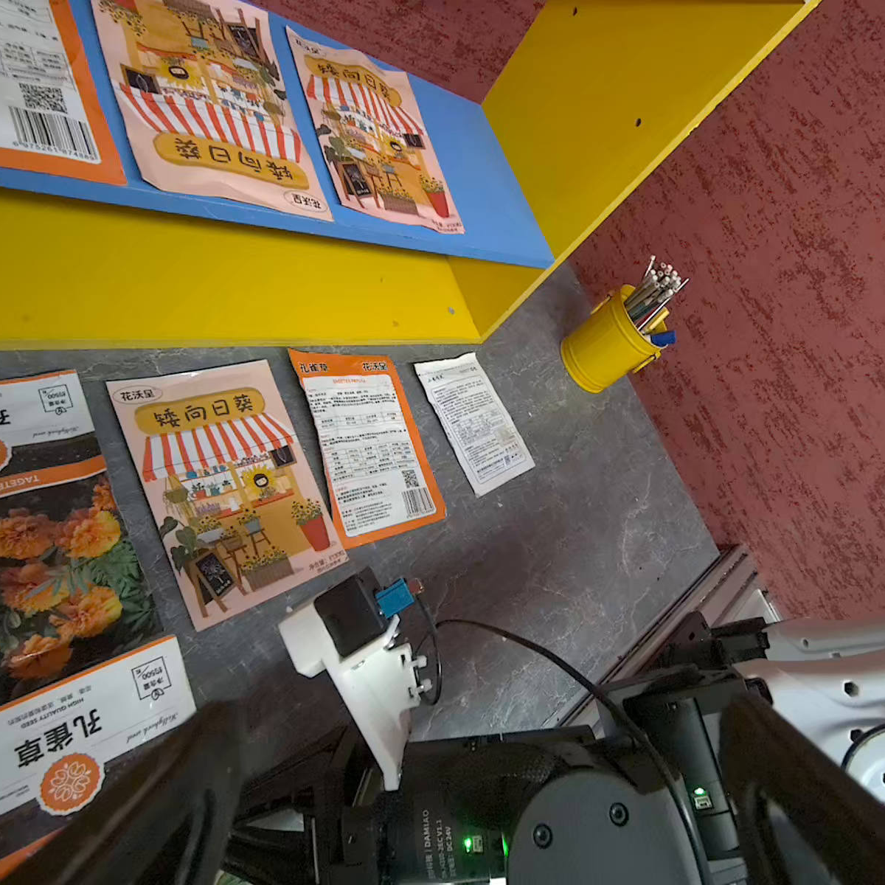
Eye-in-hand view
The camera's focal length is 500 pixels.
In this wrist-cam shot, is the sheet at x=228, y=477 right of the fingers? nope
fingertips to the sheet at x=228, y=477, forward component along the gripper's pointing direction only? 255 mm
